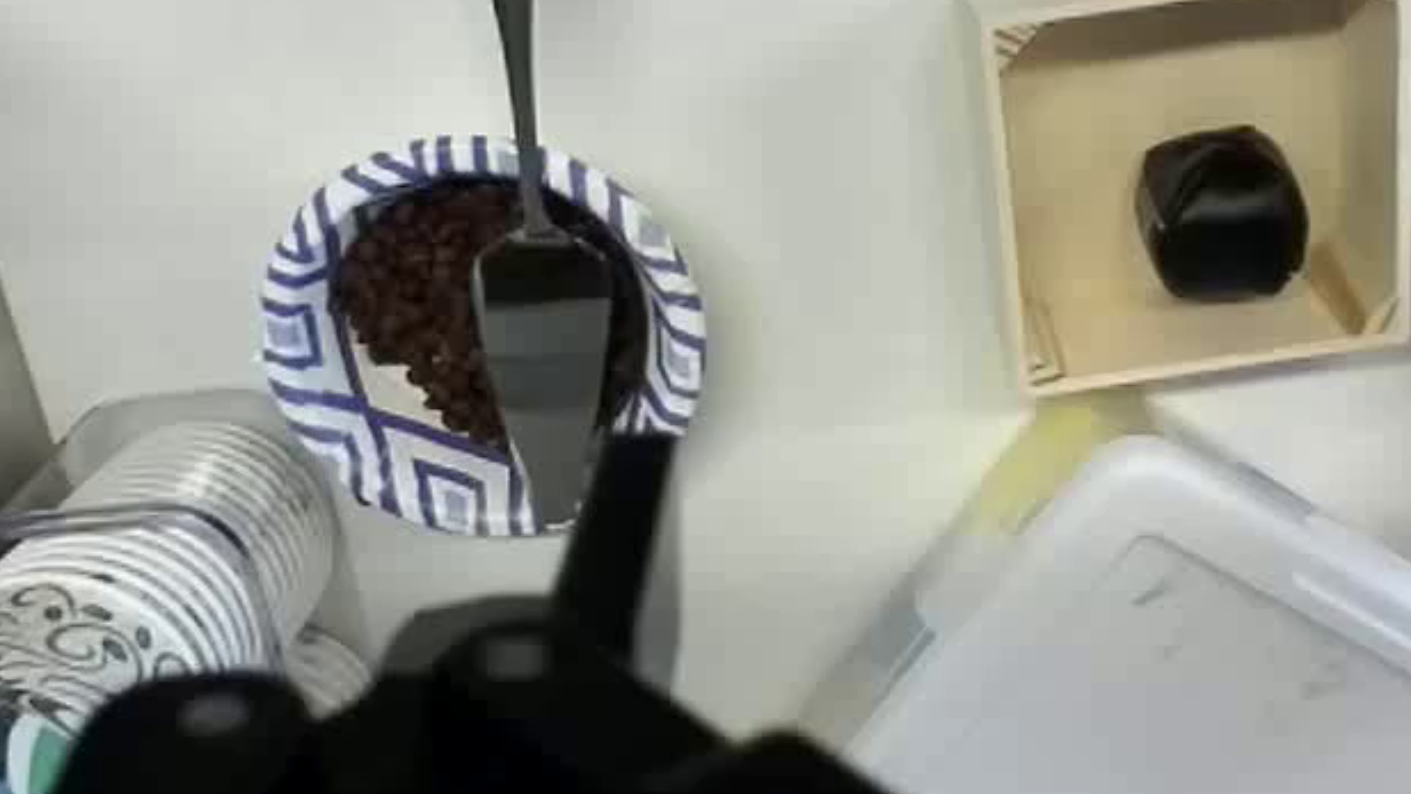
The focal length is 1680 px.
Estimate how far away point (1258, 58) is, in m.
0.60
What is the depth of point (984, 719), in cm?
57.3
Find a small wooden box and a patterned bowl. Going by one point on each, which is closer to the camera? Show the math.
Small wooden box: pixel (1210, 30), depth ≈ 59.5 cm
Patterned bowl: pixel (417, 472), depth ≈ 65.5 cm
Compare the depths: 59.5 < 65.5
Answer: small wooden box
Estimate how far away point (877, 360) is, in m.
0.67
